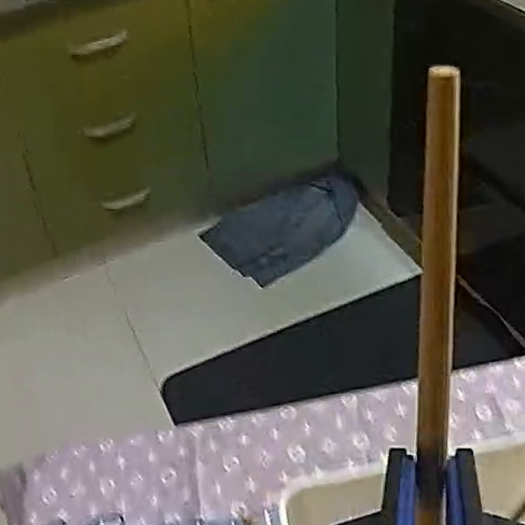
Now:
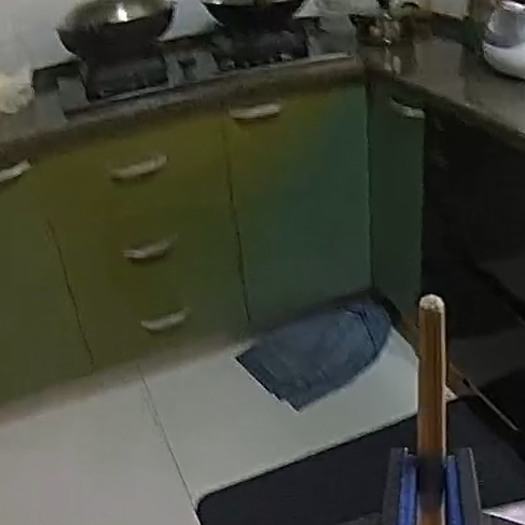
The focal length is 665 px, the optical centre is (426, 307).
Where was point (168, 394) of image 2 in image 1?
[131, 275]
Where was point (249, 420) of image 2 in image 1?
[213, 299]
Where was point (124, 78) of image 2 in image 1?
out of view
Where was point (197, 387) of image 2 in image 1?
[160, 267]
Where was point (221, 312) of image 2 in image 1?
[183, 189]
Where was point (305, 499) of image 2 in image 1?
[271, 374]
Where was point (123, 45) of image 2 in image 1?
out of view
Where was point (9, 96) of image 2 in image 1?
out of view
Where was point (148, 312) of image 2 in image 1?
[109, 192]
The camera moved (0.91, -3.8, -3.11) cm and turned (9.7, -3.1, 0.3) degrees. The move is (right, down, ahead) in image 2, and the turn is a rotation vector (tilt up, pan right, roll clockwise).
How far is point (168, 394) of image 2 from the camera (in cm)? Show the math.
Same point in image 1: (131, 275)
Lens distortion: too large to triangulate
Depth: about 178.3 cm
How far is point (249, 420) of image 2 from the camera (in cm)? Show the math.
Same point in image 1: (213, 299)
Lens distortion: too large to triangulate
Depth: about 171.5 cm
